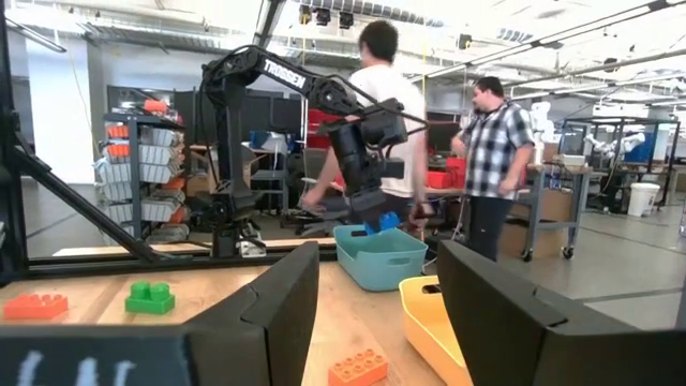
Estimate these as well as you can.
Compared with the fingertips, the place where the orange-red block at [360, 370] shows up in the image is lower.
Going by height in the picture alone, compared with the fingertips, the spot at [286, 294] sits lower.
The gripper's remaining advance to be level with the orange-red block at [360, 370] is 19 cm.
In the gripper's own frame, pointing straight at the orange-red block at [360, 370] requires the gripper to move down.
